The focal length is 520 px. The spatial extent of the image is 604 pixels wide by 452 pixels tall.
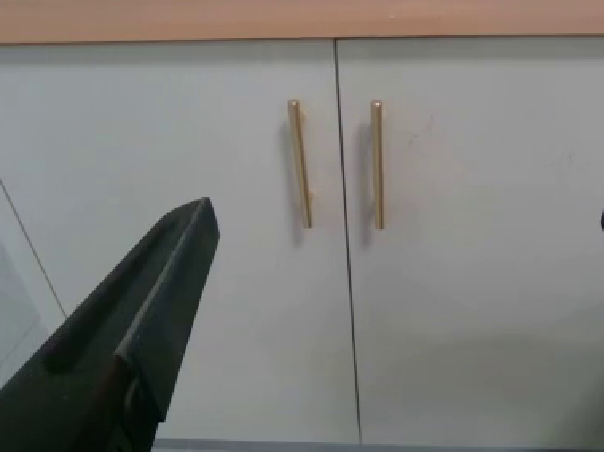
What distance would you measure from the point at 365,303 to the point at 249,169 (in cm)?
21.7

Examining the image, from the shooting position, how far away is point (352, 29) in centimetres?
45.2

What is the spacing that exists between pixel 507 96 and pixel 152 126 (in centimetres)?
34.6

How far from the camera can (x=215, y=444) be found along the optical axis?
92.7 centimetres

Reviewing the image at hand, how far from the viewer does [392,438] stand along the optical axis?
0.782m

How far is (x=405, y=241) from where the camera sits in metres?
0.576

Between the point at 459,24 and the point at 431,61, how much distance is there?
4.1 centimetres

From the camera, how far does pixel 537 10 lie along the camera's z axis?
1.441 feet

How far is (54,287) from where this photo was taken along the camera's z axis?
2.275 ft

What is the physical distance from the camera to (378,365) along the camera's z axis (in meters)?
0.694

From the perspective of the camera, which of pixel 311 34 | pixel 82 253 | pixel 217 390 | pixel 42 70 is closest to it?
pixel 311 34

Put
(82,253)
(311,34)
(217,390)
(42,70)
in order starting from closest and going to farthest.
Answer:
(311,34) < (42,70) < (82,253) < (217,390)

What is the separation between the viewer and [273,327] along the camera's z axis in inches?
26.69

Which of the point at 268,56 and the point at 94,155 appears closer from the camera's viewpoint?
the point at 268,56

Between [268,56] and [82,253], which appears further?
[82,253]

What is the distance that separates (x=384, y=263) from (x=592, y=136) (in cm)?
25.7

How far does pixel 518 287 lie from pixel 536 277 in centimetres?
2.3

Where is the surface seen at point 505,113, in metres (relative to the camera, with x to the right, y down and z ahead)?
(0.194, -0.107, 0.477)

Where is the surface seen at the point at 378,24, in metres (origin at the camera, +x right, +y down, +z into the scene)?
(0.067, -0.173, 0.447)

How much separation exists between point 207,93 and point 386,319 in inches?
13.24

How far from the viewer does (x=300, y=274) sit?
2.048ft

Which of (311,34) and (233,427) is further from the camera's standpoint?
(233,427)

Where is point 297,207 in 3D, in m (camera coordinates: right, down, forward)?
(-0.003, -0.019, 0.573)
